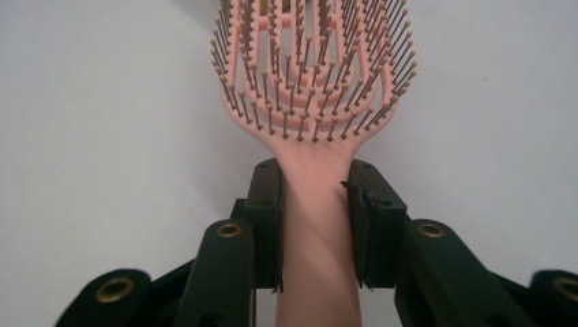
closer to camera (the spot at pixel x=87, y=241 vs the spot at pixel x=177, y=296):
spot at pixel x=177, y=296
farther-by the spot at pixel x=413, y=127 vs the spot at pixel x=465, y=250 (cm):
10.4
camera range to the spot at pixel x=312, y=94 (cm):
8.4
nearest to cam (the spot at pixel x=376, y=154|the spot at pixel x=495, y=285):
spot at pixel x=495, y=285
the spot at pixel x=177, y=296 ↔ the spot at pixel x=495, y=285 distance (cm):
6.1
